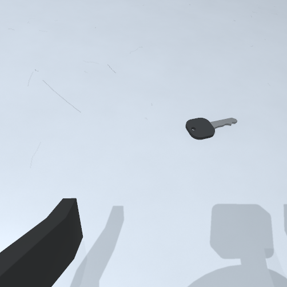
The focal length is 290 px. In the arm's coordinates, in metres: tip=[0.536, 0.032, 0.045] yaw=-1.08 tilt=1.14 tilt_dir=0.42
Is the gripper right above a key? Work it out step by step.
Key: at (206, 126)
Spot straight below the gripper: (174, 259)
Offset right in the picture ≈ 0.031 m
Offset up in the picture ≈ 0.120 m
Picture right, in the arm's axes = (cos(yaw), sin(yaw)) = (cos(-1.08), sin(-1.08)) = (0.471, -0.882)
Picture up, in the arm's axes = (-sin(yaw), cos(yaw)) = (0.882, 0.471)
Move = offset right · picture right + offset up · picture up = 0.031 · (0.471, -0.882) + 0.120 · (0.882, 0.471) = (0.120, 0.029) m
Goal = tip + move = (0.536, 0.032) + (0.120, 0.029) = (0.656, 0.061) m
Length of the move = √(0.120² + 0.029²) = 0.123 m
Lined up (within 0.02 m)? 0.123 ≥ 0.02, so no
